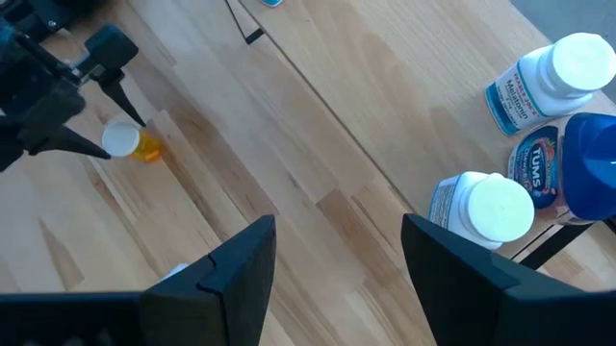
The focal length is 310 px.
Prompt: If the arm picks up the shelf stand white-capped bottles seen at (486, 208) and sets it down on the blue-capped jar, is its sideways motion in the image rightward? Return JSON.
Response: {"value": "yes"}

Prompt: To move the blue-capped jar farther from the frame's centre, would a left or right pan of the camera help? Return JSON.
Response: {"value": "left"}

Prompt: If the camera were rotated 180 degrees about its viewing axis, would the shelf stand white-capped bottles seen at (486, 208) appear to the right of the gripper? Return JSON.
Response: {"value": "no"}

